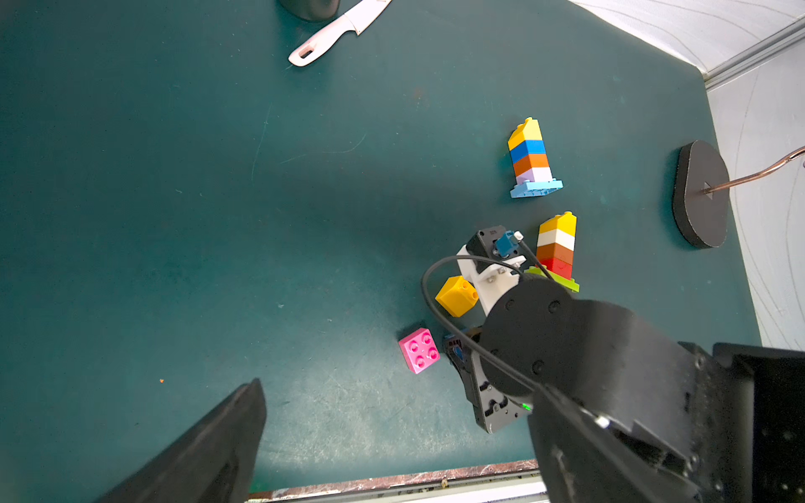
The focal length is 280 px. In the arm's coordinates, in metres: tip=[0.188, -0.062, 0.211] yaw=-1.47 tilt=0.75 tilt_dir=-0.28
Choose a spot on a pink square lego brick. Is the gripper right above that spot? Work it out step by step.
Pink square lego brick: pixel (420, 353)
Spot straight below the gripper: (334, 342)
Offset right in the picture: about 0.087 m
Offset up in the picture: about -0.012 m
Picture right, in the arm's axes = (cos(yaw), sin(yaw)) = (cos(-1.47), sin(-1.47)) = (0.101, -0.995)
Picture up, in the arm's axes = (-sin(yaw), cos(yaw)) = (0.995, 0.101)
Move = offset right * picture right + offset up * picture up = 0.087 * (0.101, -0.995) + (-0.012) * (0.995, 0.101) = (-0.003, -0.088) m
New position = tip + move = (0.188, -0.062) + (-0.003, -0.088) = (0.185, -0.150) m
Length of the move = sqrt((-0.003)^2 + (-0.088)^2) = 0.088 m
Lined up (within 0.02 m)? 0.088 >= 0.02, so no
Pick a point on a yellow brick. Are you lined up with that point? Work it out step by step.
Yellow brick: pixel (457, 297)
Spot straight below the gripper: (334, 342)
Offset right in the picture: about 0.127 m
Offset up in the picture: about 0.041 m
Picture right, in the arm's axes = (cos(yaw), sin(yaw)) = (cos(-1.47), sin(-1.47)) = (0.101, -0.995)
Picture up, in the arm's axes = (-sin(yaw), cos(yaw)) = (0.995, 0.101)
Move = offset right * picture right + offset up * picture up = 0.127 * (0.101, -0.995) + 0.041 * (0.995, 0.101) = (0.054, -0.122) m
New position = tip + move = (0.188, -0.062) + (0.054, -0.122) = (0.242, -0.184) m
Length of the move = sqrt(0.054^2 + (-0.122)^2) = 0.133 m
Lined up (within 0.02 m)? 0.133 >= 0.02, so no
